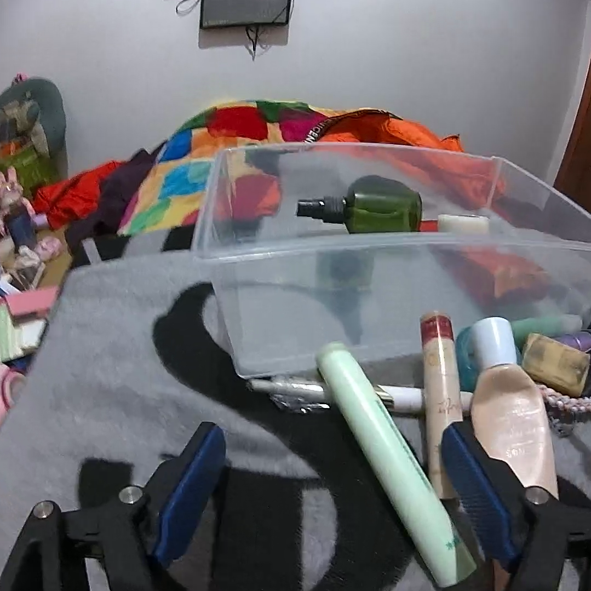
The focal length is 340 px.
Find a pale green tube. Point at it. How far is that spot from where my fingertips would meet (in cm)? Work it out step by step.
Where the fingertips would meet: at (332, 426), depth ≈ 13.1 cm
Pale green tube: at (395, 465), depth ≈ 11.2 cm
Ahead = object depth - fingertip depth = 11.2 - 13.1 = -1.9 cm
Right of the fingertips ≈ 2.2 cm
Down from the fingertips ≈ 1.0 cm
Distance = √(ahead² + right² + down²) = √((-1.9)² + 2.2² + 1.0²) = 3.1 cm
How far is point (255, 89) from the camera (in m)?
1.276
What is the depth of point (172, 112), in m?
1.238
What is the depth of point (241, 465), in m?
0.124
